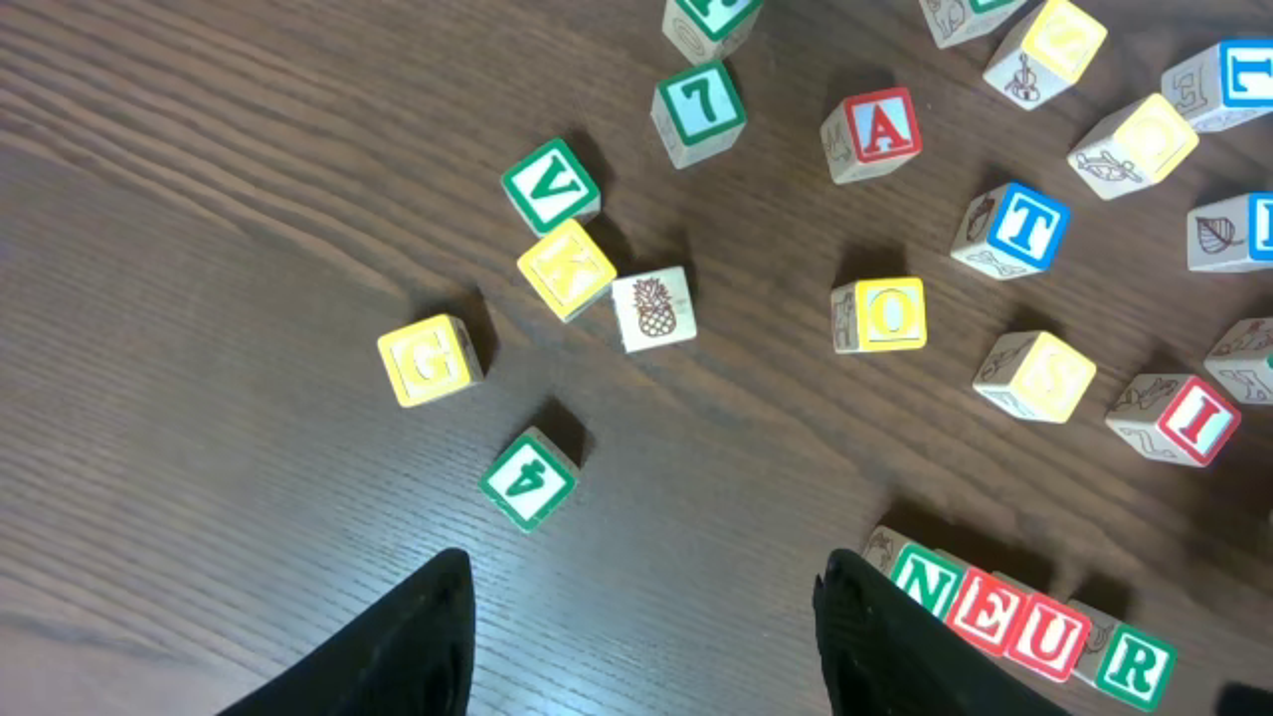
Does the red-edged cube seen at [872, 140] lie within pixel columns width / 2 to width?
yes
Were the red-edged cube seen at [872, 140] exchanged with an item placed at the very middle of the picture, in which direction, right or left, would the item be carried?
right
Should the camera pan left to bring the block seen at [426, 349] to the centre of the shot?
yes
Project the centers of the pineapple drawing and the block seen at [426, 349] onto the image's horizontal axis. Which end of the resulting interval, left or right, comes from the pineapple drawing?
right
